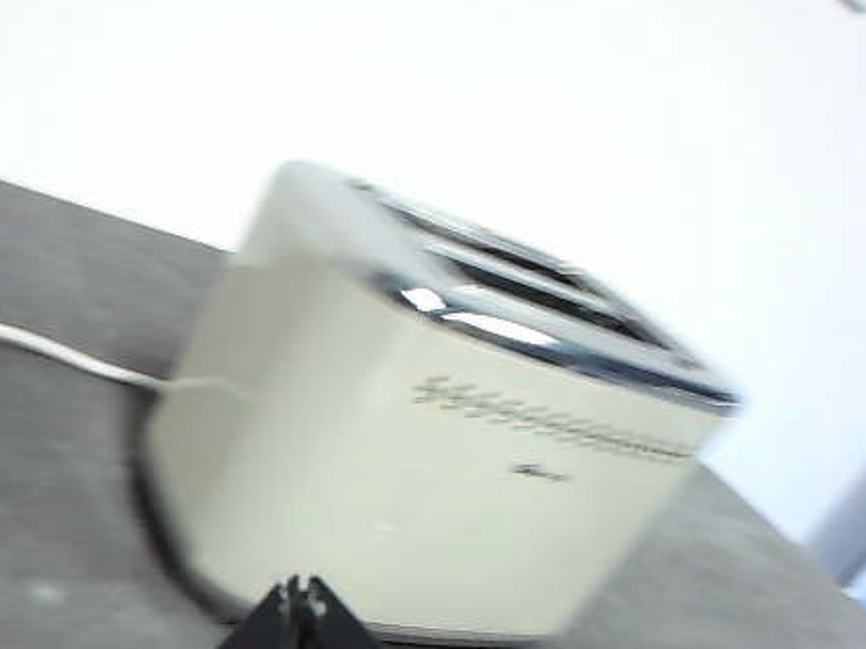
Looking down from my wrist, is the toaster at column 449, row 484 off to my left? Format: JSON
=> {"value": false}
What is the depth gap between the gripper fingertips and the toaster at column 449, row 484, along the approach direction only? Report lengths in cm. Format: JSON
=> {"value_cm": 24.1}
